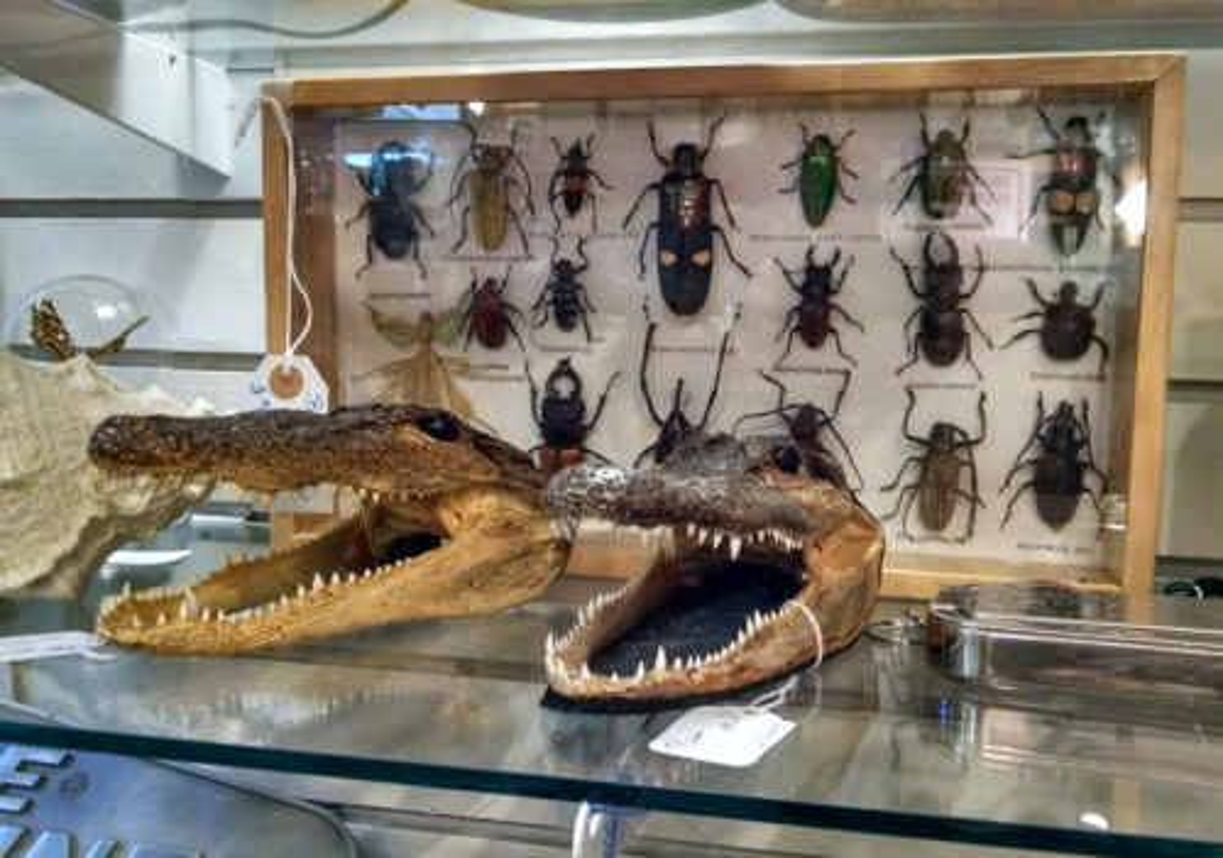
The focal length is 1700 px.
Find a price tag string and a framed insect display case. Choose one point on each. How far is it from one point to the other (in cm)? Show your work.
Price tag string: at (289, 228), depth ≈ 68.3 cm
Framed insect display case: at (771, 282), depth ≈ 66.5 cm
Difference in the image plane ≈ 19.4 cm
Depth difference = 68.3 - 66.5 = 1.8 cm
Distance = √(difference in the image plane² + depth difference²) = √(19.4² + 1.8²) = 19.5 cm
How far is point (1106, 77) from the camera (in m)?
0.618
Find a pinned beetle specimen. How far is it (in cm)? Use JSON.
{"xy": [686, 226], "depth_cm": 66.4}
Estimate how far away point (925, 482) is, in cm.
65.5
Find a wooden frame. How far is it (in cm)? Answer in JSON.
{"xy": [852, 91], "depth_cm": 63.8}
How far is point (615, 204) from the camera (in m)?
0.679
